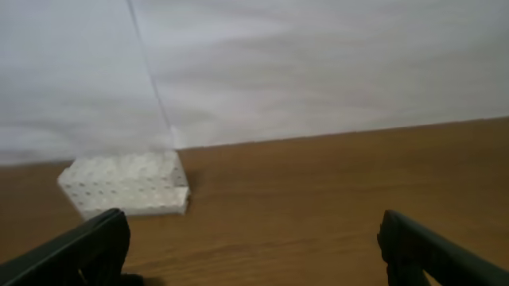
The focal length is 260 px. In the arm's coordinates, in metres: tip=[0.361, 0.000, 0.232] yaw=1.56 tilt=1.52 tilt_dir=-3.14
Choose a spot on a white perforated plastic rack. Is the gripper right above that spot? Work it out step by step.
White perforated plastic rack: pixel (135, 183)
Spot straight below the gripper: below the picture
Offset right in the picture ~ -0.210 m
Offset up in the picture ~ 0.243 m
Picture right, in the arm's axes = (cos(yaw), sin(yaw)) = (cos(1.56), sin(1.56)) = (0.011, 1.000)
Picture up, in the arm's axes = (-sin(yaw), cos(yaw)) = (-1.000, 0.011)
Move = offset right * picture right + offset up * picture up = -0.210 * (0.011, 1.000) + 0.243 * (-1.000, 0.011) = (-0.245, -0.207) m
Goal = tip + move = (0.361, 0.000) + (-0.245, -0.207) = (0.116, -0.207) m
Distance to move = sqrt((-0.245)**2 + (-0.207)**2) = 0.321 m
Lined up (within 0.02 m)? 0.321 >= 0.02, so no
